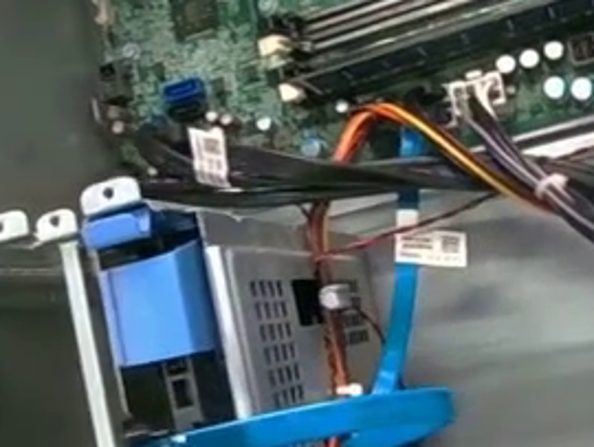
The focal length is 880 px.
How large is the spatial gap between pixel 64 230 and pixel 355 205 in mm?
156

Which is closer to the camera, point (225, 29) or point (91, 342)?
point (91, 342)

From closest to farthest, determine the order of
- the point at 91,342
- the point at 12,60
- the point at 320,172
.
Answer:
the point at 91,342
the point at 320,172
the point at 12,60

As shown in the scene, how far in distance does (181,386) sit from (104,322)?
0.029 metres

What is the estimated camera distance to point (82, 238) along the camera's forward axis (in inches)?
8.97

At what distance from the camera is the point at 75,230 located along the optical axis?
23.4 centimetres

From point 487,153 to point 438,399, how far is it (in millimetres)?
109

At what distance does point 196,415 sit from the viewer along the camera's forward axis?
225 mm

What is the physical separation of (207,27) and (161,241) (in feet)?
0.556

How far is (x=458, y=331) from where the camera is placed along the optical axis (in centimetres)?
35.6

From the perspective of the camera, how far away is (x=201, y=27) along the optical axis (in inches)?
15.14

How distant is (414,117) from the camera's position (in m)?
0.302

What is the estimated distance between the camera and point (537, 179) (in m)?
0.274

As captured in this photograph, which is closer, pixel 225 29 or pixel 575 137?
pixel 575 137

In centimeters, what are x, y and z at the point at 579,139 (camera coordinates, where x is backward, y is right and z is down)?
(-33.1, 10.8, -3.2)

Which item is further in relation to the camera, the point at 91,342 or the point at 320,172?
the point at 320,172

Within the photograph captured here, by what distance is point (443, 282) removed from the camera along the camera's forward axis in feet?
1.178

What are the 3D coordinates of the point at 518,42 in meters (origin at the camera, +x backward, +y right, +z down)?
(-0.329, 0.083, -0.067)

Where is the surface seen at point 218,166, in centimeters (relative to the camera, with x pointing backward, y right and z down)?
(-30.2, -2.6, -1.9)

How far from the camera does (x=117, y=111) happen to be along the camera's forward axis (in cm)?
38.7

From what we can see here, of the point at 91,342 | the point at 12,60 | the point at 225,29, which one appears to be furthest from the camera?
the point at 225,29

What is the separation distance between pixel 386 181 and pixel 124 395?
4.54 inches

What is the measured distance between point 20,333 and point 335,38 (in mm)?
166
